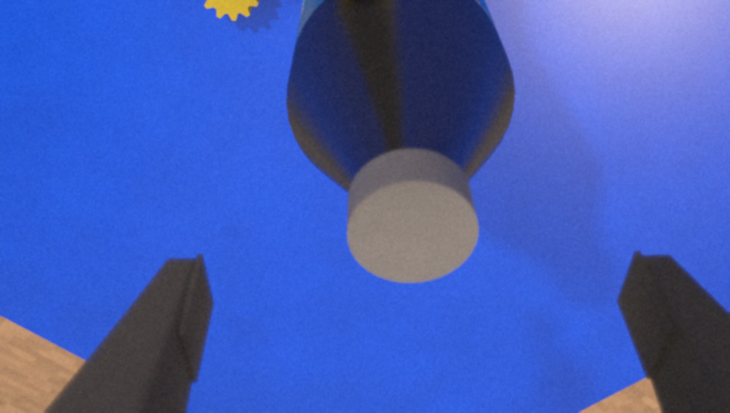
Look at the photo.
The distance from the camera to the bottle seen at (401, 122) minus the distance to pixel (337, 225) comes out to -242mm.
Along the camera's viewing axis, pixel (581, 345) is 472mm out.
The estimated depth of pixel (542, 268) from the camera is 427mm.
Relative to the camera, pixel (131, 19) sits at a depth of 328mm.
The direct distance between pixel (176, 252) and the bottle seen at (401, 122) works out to 288mm.
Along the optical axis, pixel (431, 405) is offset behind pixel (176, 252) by 94mm.
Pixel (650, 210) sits 400mm from the camera.
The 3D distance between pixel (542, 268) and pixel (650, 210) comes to 73mm.
